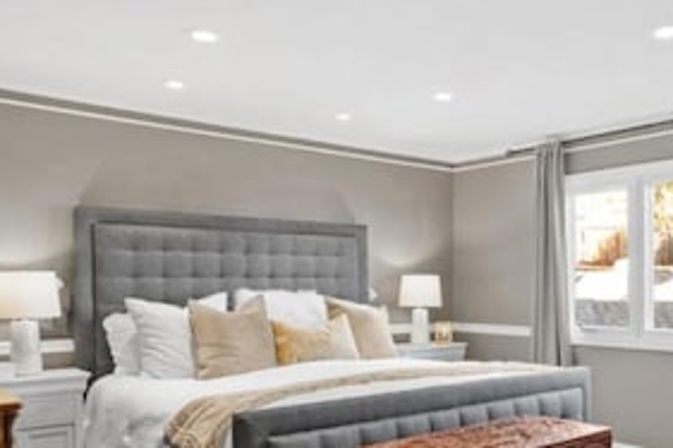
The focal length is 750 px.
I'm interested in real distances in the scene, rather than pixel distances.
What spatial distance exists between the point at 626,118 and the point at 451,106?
1.20 metres

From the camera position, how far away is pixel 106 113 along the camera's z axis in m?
5.03

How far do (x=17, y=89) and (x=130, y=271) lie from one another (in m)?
1.16

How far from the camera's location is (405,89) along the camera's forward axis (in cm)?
446

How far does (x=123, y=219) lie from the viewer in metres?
4.91

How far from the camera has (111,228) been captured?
4842 mm

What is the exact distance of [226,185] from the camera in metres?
5.42

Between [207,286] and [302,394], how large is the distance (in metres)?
2.10

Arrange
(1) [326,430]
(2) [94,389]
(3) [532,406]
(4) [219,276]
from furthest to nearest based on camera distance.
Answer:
(4) [219,276]
(2) [94,389]
(3) [532,406]
(1) [326,430]

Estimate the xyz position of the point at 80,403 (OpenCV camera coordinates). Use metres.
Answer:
(-1.33, 0.98, 4.27)

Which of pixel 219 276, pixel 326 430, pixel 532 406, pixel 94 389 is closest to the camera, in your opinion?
pixel 326 430

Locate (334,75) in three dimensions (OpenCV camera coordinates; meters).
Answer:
(0.02, -0.79, 4.24)

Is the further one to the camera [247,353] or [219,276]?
[219,276]

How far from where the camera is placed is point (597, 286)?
17.1 ft

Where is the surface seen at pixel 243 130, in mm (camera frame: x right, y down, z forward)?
(-600, -626, 5521)

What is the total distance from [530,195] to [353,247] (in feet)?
4.73

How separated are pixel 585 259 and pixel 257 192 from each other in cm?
242

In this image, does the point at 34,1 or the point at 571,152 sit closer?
the point at 34,1

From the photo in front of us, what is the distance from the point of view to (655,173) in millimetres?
4831

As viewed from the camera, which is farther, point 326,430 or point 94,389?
point 94,389

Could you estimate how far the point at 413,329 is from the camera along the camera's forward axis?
234 inches

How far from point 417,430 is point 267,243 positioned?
8.07 feet

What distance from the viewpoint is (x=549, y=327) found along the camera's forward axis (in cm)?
530
